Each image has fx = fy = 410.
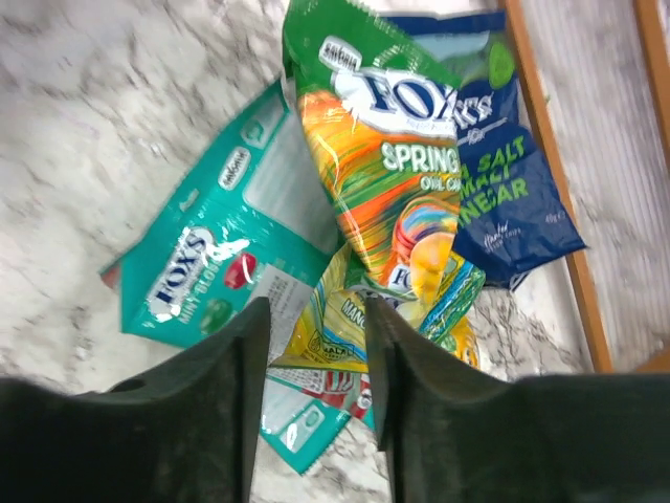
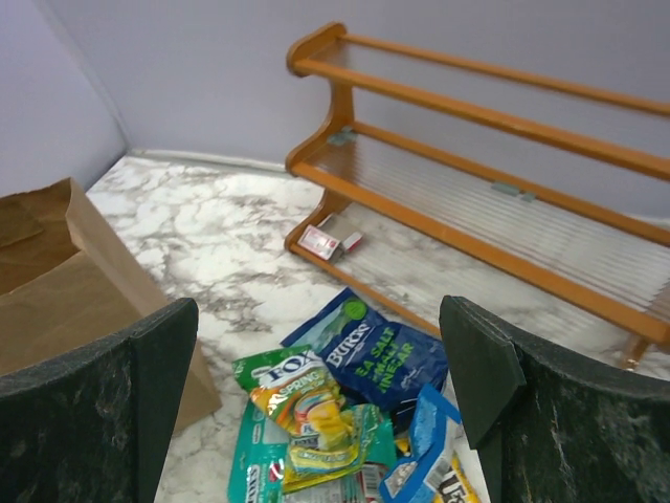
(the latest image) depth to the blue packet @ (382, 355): 21 inches
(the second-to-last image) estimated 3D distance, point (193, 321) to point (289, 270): 2 inches
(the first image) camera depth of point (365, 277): 6 inches
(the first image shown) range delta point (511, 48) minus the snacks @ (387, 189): 5 inches
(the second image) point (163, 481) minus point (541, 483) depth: 16 inches
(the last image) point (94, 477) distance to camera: 3 inches
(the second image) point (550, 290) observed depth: 16 inches
